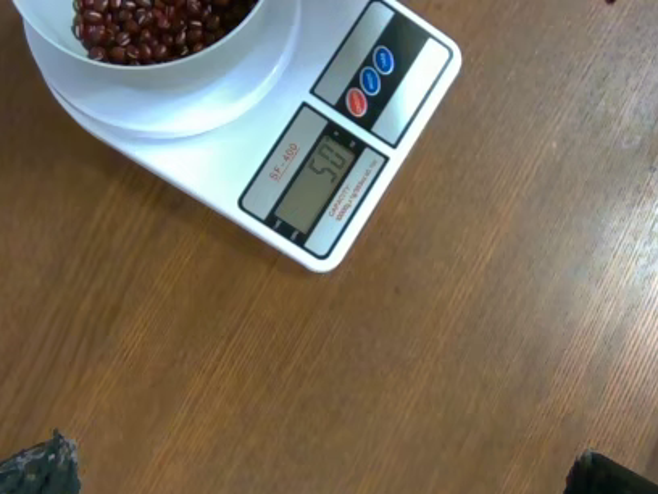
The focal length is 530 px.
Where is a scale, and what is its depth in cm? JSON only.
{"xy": [284, 139], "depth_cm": 27.8}
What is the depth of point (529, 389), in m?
0.29
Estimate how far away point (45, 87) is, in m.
0.30
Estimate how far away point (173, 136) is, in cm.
26.6
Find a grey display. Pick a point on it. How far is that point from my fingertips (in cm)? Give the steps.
Where the fingertips would meet: pixel (324, 477), depth ≈ 9.5 cm
Grey display: pixel (326, 167), depth ≈ 28.1 cm
Ahead = object depth − fingertip depth = 28.1 − 9.5 = 18.6 cm
Right of the fingertips ≈ -0.1 cm
Down from the fingertips ≈ -10.0 cm
Straight-line distance = √(ahead² + right² + down²) = √(18.6² + (-0.1)² + (-10.0)²) = 21.1 cm
